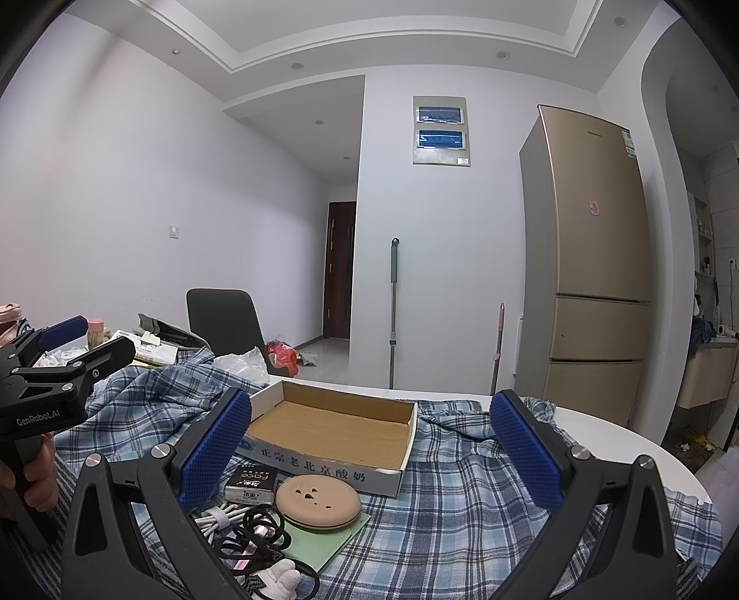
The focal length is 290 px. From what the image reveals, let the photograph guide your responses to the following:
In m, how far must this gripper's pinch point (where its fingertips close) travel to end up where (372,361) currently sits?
1.485

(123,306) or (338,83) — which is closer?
(123,306)

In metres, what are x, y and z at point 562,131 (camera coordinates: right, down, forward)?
(0.816, -0.740, 0.803)

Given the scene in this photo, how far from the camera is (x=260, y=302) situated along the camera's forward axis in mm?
2841

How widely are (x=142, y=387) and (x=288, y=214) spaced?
322.7 cm

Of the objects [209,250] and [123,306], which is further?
[209,250]

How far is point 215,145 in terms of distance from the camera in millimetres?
1826

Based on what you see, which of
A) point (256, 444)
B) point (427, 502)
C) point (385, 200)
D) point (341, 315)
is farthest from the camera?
point (341, 315)

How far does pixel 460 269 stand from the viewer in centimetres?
145.0

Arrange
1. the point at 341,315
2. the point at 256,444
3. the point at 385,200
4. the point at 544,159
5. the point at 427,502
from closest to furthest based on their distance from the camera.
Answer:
the point at 427,502
the point at 256,444
the point at 544,159
the point at 385,200
the point at 341,315

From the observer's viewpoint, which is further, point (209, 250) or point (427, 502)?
point (209, 250)

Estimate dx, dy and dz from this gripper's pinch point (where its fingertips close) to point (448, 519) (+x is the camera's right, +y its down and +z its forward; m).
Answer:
(0.079, 0.175, 0.089)

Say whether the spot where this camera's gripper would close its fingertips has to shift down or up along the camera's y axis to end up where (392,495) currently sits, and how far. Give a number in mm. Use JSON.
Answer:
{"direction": "down", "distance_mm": 164}

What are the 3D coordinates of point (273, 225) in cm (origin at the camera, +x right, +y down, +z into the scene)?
(-104.8, -91.8, 294.5)

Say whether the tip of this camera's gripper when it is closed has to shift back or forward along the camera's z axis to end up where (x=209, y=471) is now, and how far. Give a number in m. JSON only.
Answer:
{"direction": "back", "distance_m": 0.059}

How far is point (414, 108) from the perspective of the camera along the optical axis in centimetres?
142.3

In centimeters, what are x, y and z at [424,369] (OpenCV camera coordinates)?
(31.2, 33.3, 152.1)

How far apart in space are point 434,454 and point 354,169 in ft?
12.870

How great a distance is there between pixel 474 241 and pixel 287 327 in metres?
2.651

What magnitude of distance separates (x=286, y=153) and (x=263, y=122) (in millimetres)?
784

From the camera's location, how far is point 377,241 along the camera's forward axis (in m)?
1.548

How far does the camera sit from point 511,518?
202 millimetres

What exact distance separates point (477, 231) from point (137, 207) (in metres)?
2.048

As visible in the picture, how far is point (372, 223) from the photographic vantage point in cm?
154.9

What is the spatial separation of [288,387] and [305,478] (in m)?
0.239

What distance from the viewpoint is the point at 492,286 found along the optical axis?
141.1cm

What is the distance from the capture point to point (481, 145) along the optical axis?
1354mm
